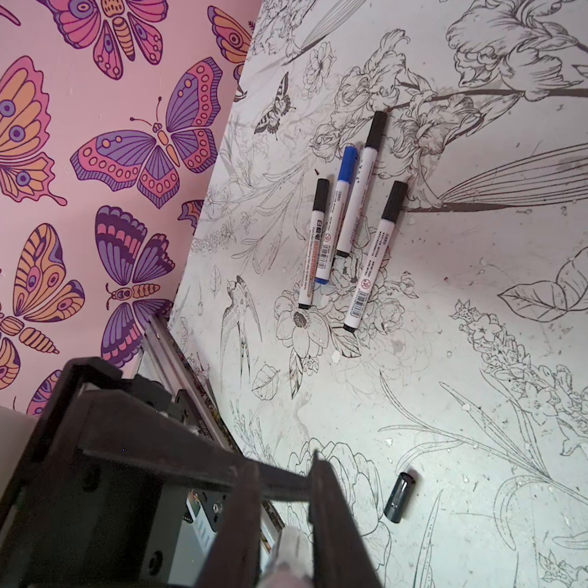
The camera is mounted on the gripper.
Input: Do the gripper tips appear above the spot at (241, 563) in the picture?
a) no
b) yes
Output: b
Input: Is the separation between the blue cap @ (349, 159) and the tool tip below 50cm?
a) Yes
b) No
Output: a
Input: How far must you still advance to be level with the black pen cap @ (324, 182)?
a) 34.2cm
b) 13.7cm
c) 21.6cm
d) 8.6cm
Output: a
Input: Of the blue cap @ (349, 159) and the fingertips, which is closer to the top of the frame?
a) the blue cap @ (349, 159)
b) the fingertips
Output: a
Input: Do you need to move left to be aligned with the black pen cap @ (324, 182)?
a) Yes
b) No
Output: b
